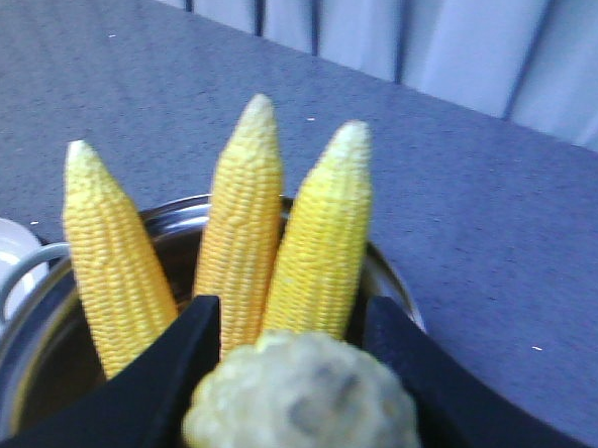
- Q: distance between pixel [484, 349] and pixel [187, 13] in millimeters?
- Around 622 mm.
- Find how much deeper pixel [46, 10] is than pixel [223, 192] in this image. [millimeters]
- Around 501 mm.
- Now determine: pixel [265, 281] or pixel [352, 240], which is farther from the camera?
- Pixel [265, 281].
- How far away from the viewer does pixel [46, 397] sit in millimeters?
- Around 292 mm.
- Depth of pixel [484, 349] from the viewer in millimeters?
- Around 402 mm.
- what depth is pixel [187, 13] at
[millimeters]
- Around 743 mm.
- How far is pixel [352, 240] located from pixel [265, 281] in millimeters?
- Around 67 mm.
